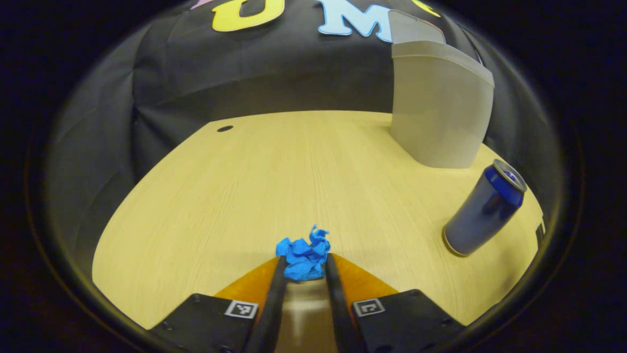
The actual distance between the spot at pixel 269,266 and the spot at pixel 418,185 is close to 0.250 m.
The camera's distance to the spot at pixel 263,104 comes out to 0.565 m.
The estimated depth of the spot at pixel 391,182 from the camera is 0.247 m.
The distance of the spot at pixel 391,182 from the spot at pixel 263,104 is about 0.539 m.
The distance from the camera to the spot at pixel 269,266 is 0.116 m.
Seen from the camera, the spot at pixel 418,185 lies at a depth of 0.241 m.
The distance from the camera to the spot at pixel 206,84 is 0.464 m.
